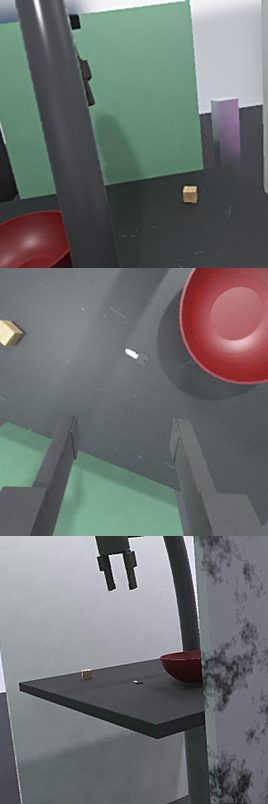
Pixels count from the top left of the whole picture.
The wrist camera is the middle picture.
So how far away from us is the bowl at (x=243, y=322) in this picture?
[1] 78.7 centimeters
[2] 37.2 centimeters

2

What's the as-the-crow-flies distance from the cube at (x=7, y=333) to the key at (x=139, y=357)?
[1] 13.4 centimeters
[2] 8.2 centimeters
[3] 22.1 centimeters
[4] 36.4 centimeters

3

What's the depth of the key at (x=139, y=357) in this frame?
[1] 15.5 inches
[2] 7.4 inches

1

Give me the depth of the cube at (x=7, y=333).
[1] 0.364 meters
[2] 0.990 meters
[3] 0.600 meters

1

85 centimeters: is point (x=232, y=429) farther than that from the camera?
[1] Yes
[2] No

2

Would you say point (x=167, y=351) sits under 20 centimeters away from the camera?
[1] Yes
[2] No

2

